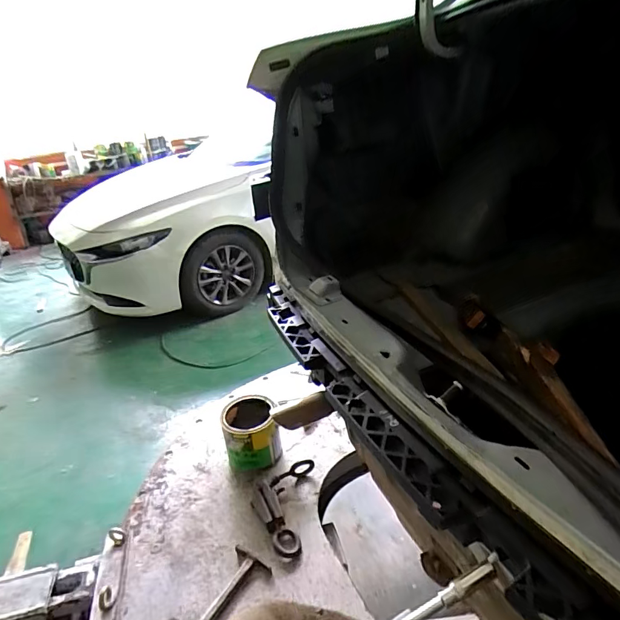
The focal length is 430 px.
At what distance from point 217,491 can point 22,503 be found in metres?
1.226

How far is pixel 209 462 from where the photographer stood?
127.2 cm

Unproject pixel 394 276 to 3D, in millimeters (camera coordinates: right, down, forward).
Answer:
(235, -94, 1203)

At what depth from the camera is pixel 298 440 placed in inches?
51.49

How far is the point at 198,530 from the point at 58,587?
0.312 metres

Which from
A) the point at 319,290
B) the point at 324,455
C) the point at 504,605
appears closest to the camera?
the point at 504,605

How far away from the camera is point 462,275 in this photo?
3.910 ft

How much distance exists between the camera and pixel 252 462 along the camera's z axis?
118.6cm

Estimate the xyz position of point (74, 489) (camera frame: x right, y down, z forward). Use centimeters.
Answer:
(-103.4, 78.7, 189.2)

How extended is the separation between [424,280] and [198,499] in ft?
2.789

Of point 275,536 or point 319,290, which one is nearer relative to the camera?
point 319,290

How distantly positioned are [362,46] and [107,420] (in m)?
2.179

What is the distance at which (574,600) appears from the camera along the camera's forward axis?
0.962 ft

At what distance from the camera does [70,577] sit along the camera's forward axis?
0.969m

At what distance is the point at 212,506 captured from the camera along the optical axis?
1130 millimetres

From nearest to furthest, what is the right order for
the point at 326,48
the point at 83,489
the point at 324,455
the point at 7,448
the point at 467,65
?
the point at 326,48 → the point at 467,65 → the point at 324,455 → the point at 83,489 → the point at 7,448

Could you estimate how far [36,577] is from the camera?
3.107 feet

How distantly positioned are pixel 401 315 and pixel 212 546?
708 mm

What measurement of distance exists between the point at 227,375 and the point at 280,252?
5.521 ft

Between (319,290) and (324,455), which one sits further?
(324,455)

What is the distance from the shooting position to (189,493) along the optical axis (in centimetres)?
117.1

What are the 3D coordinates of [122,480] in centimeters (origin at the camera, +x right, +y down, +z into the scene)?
(-83.1, 75.6, 191.4)

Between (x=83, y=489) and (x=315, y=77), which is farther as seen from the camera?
(x=83, y=489)
